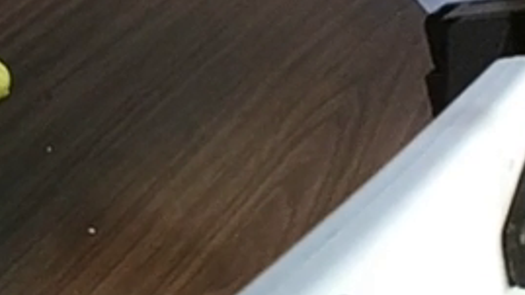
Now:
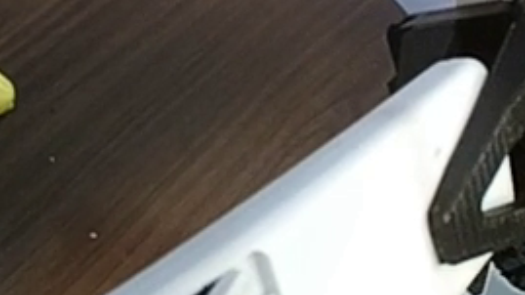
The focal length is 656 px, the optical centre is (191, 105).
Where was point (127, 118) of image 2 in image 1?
[129, 105]
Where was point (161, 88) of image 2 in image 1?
[164, 74]
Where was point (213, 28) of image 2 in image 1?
[219, 11]
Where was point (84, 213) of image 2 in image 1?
[83, 207]
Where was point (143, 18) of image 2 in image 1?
[146, 0]
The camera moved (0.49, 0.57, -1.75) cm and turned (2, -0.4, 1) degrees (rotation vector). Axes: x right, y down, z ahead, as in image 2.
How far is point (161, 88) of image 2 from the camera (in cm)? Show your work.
Match in image 1: (164, 74)
Lens distortion: small
With the camera's turn undone = (164, 74) rotated by (-2, 0.4, -1) degrees = (168, 97)
Disparity in y = 97 - 88 = 9 px, too small to triangulate
Estimated depth ≈ 38.1 cm
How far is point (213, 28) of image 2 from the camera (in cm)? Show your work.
Match in image 1: (219, 11)
Lens distortion: small
With the camera's turn undone = (219, 11) rotated by (-2, 0.4, -1) degrees = (222, 34)
Disparity in x = 222 - 213 = 9 px, too small to triangulate
Estimated depth ≈ 43.8 cm
